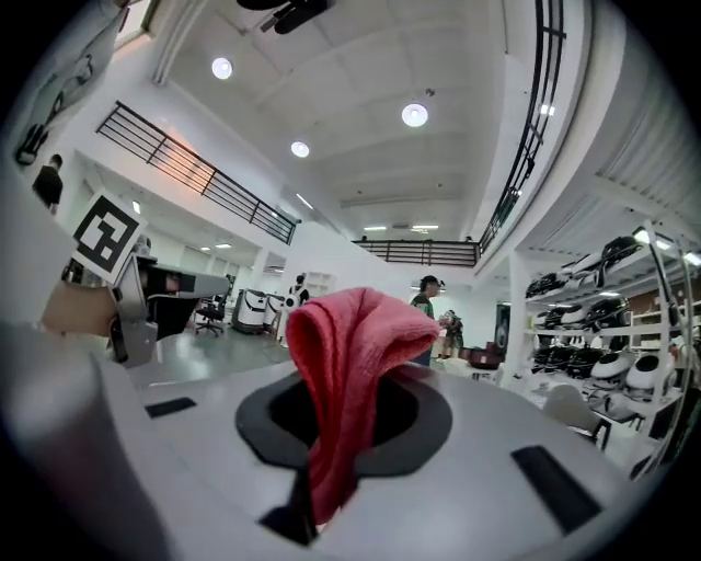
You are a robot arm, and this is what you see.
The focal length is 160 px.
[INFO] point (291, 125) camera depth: 3.5 metres.
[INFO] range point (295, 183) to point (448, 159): 4.9 metres.
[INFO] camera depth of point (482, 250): 3.9 metres.
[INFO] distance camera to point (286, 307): 3.5 metres.
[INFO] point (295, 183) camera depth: 5.0 metres.
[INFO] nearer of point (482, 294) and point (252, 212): Point (252, 212).
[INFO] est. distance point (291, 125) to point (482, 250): 6.3 metres.
